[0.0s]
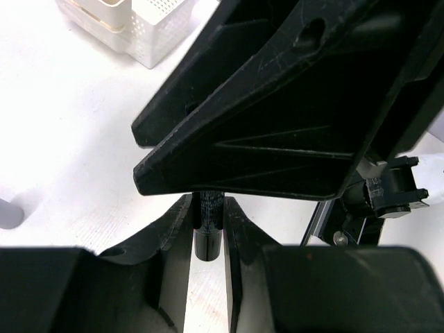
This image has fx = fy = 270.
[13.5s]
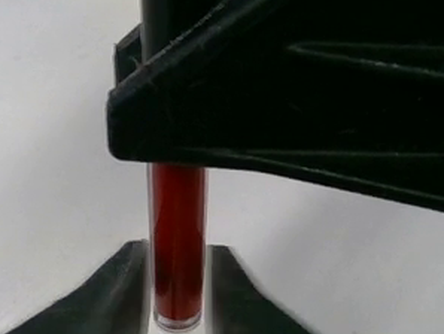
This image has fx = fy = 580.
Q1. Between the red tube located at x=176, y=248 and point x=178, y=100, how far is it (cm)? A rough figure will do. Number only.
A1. 4

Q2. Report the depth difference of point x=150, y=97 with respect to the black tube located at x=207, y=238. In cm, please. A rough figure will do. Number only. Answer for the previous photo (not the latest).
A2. 32

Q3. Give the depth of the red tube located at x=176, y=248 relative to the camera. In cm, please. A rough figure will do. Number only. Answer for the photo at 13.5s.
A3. 13

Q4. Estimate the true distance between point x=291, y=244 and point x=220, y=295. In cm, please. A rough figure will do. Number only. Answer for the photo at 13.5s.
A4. 35

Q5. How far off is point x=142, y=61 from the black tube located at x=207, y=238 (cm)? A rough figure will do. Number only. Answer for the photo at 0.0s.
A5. 41

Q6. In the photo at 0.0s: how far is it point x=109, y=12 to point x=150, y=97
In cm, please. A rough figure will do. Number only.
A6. 14

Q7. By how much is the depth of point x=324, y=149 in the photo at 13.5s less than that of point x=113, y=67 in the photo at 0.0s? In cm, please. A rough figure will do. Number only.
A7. 35

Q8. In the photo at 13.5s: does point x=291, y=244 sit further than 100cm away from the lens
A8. No.

